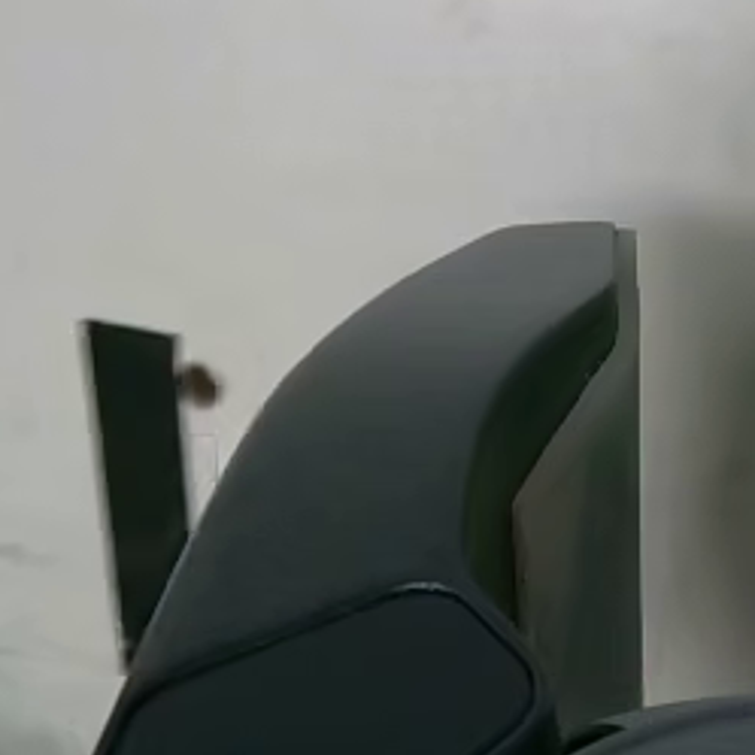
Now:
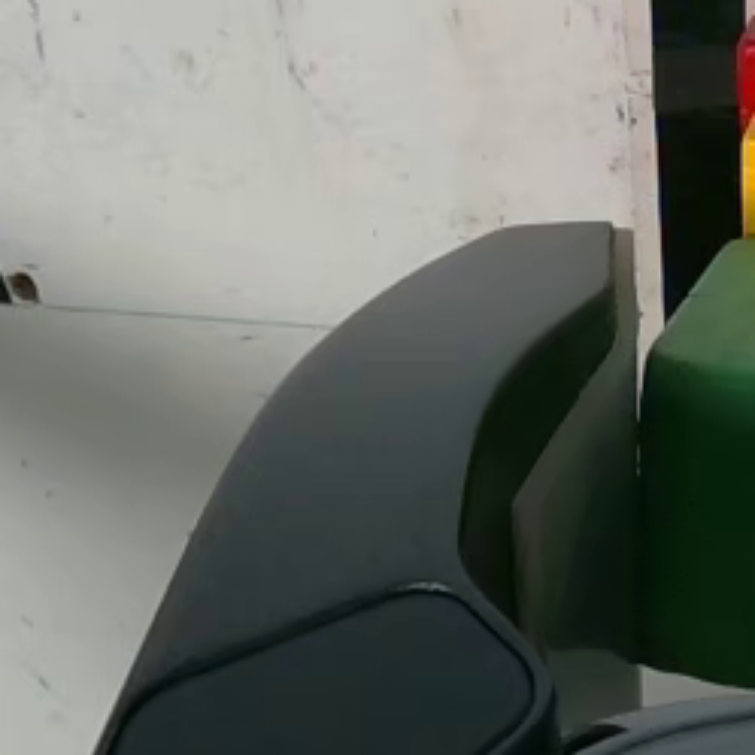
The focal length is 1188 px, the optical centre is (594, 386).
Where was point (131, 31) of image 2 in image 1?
hidden
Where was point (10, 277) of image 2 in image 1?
out of view
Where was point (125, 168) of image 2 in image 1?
out of view
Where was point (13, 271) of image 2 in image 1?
out of view
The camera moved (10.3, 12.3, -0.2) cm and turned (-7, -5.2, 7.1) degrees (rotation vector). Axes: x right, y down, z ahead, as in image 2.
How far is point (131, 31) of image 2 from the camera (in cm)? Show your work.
Match in image 1: hidden, so can't triangulate
Depth by eye ≈ 25.6 cm
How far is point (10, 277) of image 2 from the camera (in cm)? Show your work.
Match in image 1: out of view, so can't triangulate
Depth by eye ≈ 30.0 cm
